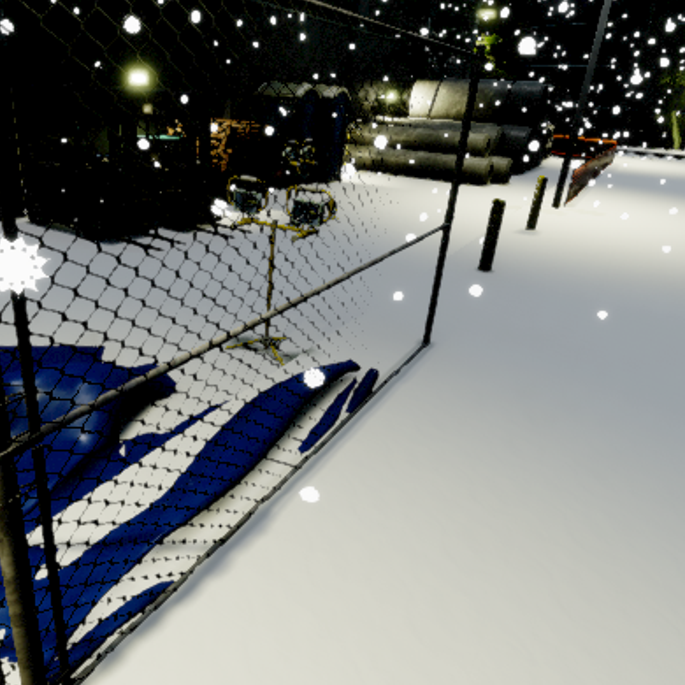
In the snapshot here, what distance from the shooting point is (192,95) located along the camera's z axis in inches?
593

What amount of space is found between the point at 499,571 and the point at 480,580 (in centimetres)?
16

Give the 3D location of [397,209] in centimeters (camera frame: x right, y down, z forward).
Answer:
(137, -357, 1539)

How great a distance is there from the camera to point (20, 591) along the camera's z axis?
1.99 meters

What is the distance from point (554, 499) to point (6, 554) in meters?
3.63

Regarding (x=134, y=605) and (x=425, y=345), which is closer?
(x=134, y=605)

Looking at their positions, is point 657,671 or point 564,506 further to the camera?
point 564,506

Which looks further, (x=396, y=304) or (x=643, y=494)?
(x=396, y=304)

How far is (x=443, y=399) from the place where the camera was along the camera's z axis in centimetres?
549

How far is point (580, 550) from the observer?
3.86 meters

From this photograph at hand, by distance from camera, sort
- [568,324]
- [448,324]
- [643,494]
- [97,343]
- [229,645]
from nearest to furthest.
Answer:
[229,645], [643,494], [97,343], [448,324], [568,324]

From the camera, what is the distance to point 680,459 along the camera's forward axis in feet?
16.5

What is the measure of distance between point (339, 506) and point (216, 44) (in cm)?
1413

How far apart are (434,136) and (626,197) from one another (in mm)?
6799

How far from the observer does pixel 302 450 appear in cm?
443

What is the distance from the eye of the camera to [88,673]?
252 centimetres

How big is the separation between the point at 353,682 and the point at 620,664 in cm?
139

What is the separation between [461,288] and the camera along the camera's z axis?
8.83 meters

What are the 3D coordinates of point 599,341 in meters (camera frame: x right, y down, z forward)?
(3.07, -0.02, 7.38)

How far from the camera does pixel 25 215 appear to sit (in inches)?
433

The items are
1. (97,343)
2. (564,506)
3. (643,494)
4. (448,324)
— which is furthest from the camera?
(448,324)

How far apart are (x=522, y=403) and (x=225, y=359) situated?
119 inches

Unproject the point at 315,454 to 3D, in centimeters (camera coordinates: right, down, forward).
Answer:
(-24, 87, 440)
